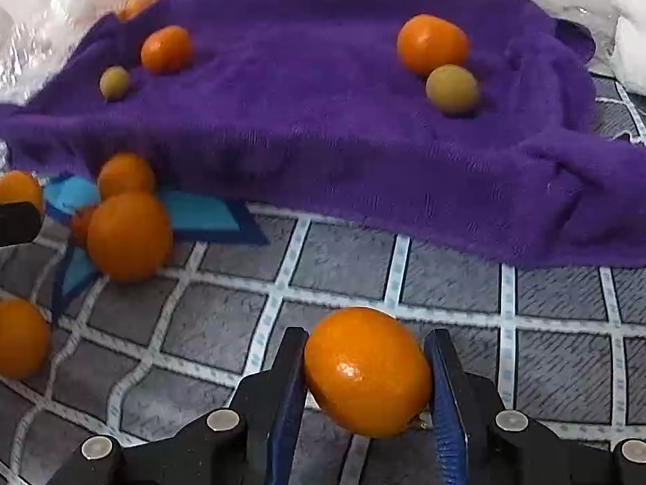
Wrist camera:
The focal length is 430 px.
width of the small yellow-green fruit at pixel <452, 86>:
2.8 cm
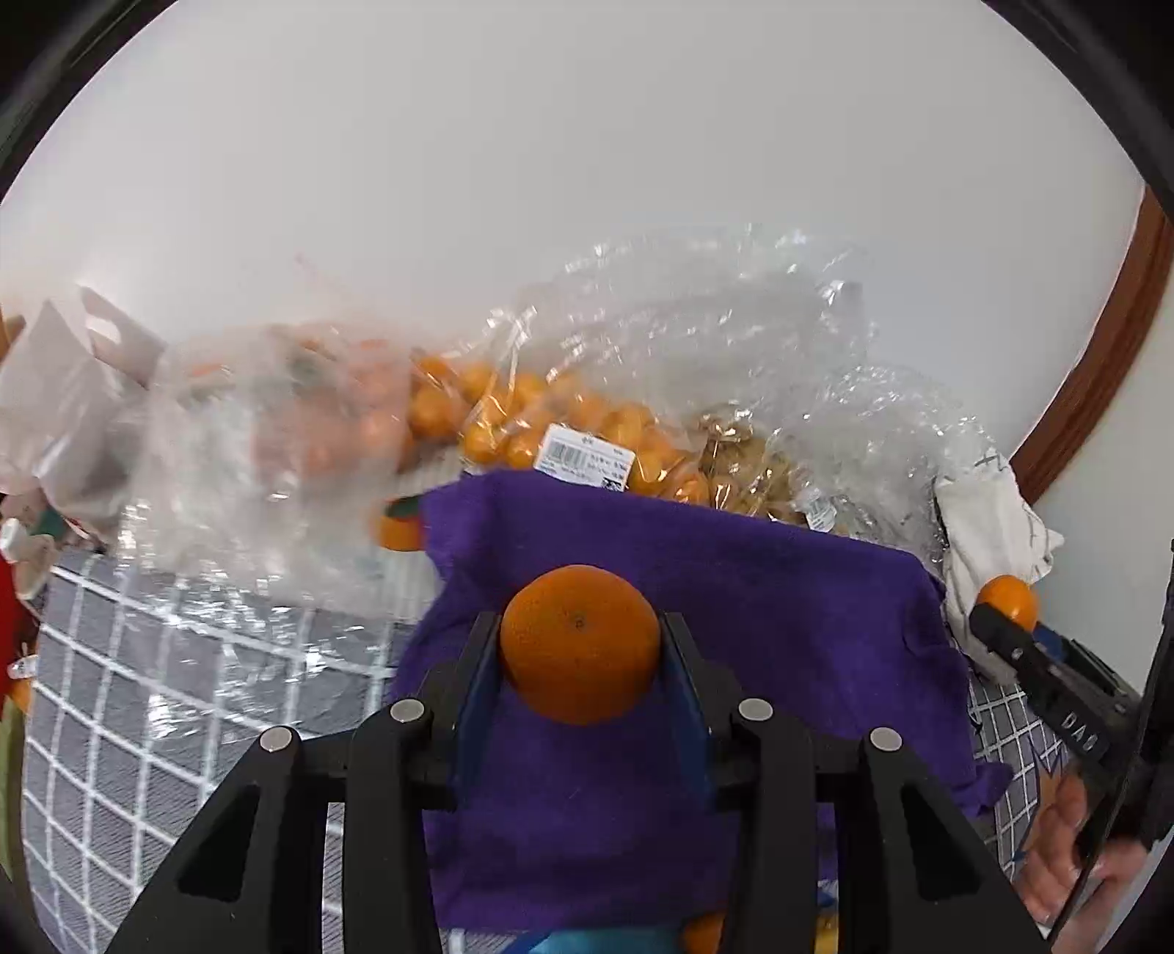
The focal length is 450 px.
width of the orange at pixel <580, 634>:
3.8 cm
